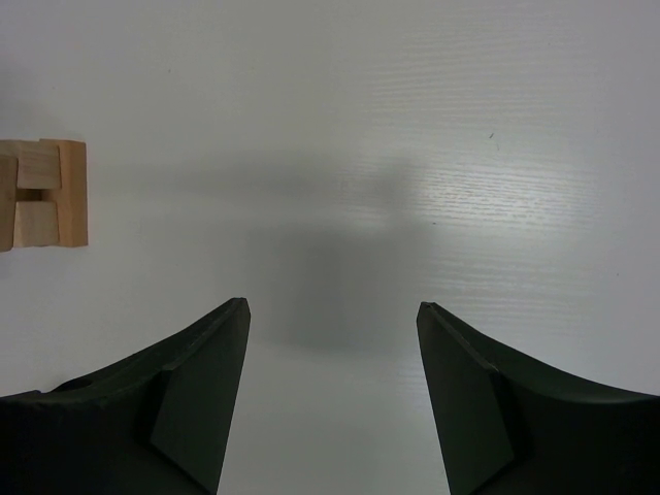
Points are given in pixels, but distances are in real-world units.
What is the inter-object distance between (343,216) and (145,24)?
0.610ft

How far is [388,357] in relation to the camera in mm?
275

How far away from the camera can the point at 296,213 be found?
10.70 inches

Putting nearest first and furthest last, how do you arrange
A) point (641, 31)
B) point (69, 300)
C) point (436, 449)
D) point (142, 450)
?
point (142, 450)
point (641, 31)
point (436, 449)
point (69, 300)

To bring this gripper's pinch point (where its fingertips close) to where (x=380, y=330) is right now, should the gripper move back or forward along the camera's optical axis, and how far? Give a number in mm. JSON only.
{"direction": "forward", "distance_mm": 125}

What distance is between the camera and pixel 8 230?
9.63 inches

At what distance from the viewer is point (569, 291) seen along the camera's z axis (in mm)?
253

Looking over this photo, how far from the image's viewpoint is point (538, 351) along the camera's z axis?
0.853ft

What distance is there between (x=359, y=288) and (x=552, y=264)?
122 millimetres

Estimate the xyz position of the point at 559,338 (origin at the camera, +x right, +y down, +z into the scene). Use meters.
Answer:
(0.142, 0.055, 0.257)

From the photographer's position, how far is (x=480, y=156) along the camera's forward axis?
251mm

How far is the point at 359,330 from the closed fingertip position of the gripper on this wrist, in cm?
13.2

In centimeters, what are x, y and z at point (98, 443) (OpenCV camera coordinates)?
(-3.3, 2.7, 5.6)

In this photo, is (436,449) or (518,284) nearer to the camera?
(518,284)

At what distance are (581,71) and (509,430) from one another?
0.244 metres

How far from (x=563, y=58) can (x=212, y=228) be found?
245mm

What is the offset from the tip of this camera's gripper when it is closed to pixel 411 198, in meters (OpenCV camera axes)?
(0.050, -0.056, 0.111)

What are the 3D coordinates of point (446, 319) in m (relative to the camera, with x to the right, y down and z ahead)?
(0.032, 0.020, 0.119)

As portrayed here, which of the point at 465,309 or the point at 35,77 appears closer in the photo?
the point at 465,309

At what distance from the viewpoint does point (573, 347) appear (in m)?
0.257

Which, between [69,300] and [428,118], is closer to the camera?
[428,118]

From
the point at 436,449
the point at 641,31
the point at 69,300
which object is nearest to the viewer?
the point at 641,31

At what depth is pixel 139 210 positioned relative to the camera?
0.944 feet

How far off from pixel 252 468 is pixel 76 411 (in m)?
0.289

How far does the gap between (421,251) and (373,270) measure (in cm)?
3.3

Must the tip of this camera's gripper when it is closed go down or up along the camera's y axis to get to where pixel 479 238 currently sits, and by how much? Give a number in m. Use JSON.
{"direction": "up", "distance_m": 0.030}

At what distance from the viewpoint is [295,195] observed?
270mm
